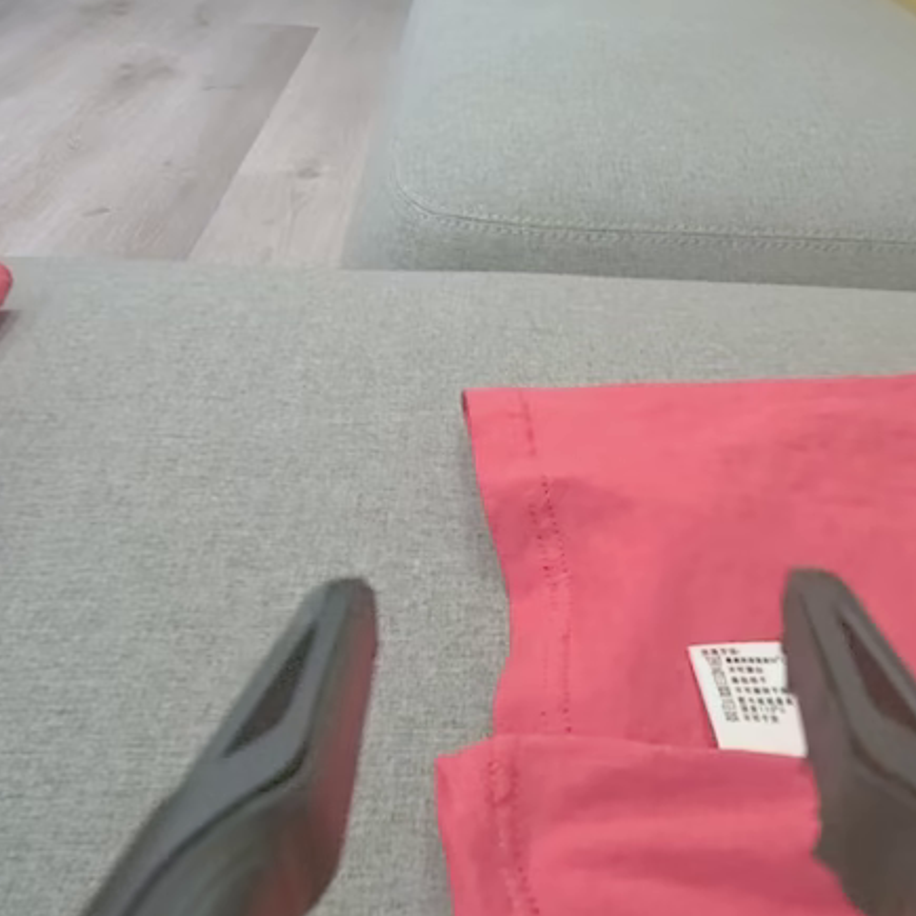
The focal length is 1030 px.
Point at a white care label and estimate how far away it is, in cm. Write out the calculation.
Location: (735, 668)
Opposite edges: (733, 642), (761, 750)
Apparent size = sqrt((761 - 733)**2 + (750 - 642)**2) = 112 px
Real size ~ 2.6 cm
Distance from the camera = focal length * real size / apparent size = 1030 * 2.6 / 112 = 23.9 cm
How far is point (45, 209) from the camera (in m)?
1.362
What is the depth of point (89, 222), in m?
1.329
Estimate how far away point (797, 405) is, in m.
0.322
